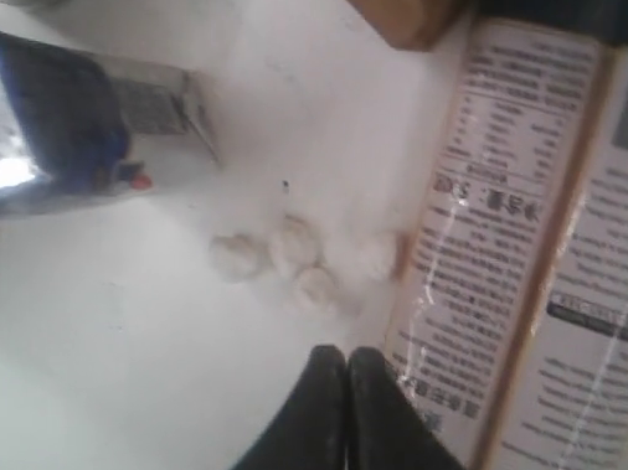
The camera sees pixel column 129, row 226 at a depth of 0.278 m.
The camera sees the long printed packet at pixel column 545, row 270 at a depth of 0.197 m.
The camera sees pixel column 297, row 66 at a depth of 0.247 m.
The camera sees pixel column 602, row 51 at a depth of 0.189 m.
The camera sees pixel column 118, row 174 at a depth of 0.196 m.
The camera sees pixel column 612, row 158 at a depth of 0.190 m.
